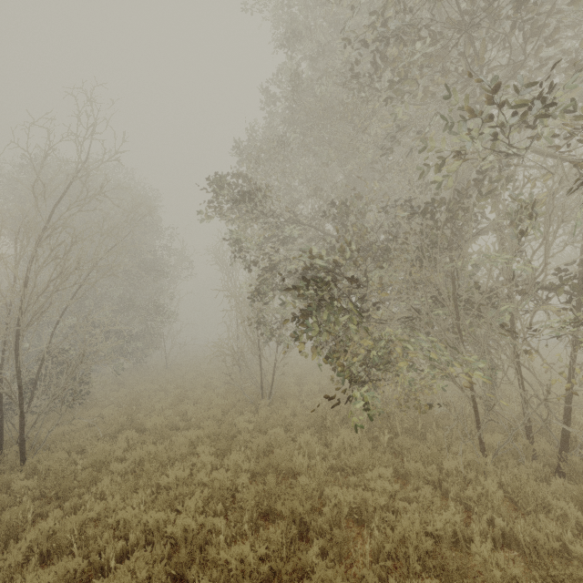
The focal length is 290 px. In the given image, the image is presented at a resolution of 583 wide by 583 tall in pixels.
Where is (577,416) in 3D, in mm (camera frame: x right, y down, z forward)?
(7148, 3125, 7273)

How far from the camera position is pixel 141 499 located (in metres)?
5.89

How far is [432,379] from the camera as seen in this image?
6977mm

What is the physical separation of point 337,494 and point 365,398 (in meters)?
1.92

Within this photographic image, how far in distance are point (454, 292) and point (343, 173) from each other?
22.8 ft

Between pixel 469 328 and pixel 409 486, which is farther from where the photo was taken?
pixel 469 328

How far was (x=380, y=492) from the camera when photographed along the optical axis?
5.45m

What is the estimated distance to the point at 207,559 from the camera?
4.21 meters

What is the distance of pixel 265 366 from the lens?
65.5 ft

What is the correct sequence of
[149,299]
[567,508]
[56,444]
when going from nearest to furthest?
[567,508]
[56,444]
[149,299]

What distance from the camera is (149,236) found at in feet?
76.5

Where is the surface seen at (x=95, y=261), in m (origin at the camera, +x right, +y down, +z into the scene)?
(-7.13, -1.08, 10.59)

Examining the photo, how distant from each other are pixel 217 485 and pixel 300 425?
129 inches

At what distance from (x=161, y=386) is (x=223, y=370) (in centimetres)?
477

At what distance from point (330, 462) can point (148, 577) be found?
399cm

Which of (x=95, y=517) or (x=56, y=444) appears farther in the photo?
(x=56, y=444)

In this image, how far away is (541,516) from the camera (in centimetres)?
443

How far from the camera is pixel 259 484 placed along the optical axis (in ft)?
17.9

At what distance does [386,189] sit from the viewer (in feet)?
41.8

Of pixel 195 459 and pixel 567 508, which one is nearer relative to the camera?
pixel 567 508

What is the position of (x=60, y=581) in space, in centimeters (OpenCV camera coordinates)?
(-317, 399, 401)

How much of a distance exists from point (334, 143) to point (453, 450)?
1139 cm

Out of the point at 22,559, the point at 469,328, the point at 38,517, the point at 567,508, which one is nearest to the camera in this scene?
the point at 567,508
